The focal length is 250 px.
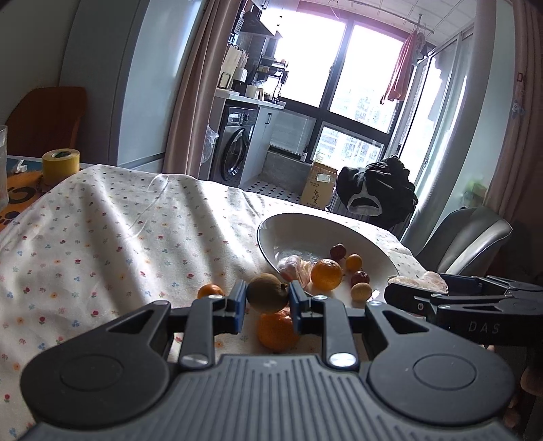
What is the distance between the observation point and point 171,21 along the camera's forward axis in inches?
27.37

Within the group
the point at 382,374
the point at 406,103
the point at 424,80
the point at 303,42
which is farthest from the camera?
the point at 303,42

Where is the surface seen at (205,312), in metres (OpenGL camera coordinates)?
(-0.023, -0.032, -0.087)

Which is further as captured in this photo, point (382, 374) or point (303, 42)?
point (303, 42)

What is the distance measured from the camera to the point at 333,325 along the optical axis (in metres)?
0.079

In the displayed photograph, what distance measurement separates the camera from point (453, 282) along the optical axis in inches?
7.88

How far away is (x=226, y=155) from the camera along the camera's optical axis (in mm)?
1743

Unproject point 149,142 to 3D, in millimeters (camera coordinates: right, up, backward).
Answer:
(-514, 361, -964)

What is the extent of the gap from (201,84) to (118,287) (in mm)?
1126

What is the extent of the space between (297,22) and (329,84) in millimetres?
868

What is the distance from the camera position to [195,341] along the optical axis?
6.7 cm

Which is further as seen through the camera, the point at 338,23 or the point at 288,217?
the point at 338,23

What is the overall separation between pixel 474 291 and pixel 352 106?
106.71 inches

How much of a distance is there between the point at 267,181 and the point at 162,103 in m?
2.001

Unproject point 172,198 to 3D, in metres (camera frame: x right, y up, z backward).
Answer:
(-0.163, 0.047, -0.406)

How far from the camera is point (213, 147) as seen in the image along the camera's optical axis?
5.102 feet

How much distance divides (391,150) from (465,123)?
1.505 m

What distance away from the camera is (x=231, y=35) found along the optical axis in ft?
4.198

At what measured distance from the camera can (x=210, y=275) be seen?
272 millimetres

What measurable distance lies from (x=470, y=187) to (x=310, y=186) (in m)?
1.608

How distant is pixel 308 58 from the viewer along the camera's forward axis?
235.1 centimetres

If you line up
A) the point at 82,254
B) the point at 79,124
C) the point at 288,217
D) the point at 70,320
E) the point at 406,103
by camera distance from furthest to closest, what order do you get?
the point at 406,103
the point at 79,124
the point at 288,217
the point at 82,254
the point at 70,320

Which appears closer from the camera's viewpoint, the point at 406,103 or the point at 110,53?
the point at 110,53
